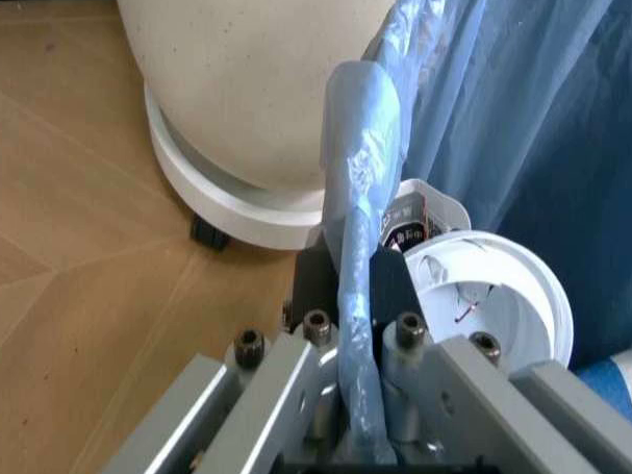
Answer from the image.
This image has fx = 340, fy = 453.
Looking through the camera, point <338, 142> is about 11.7 centimeters away.
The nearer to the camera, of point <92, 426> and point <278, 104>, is point <278, 104>.
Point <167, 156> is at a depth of 44.8 centimeters.
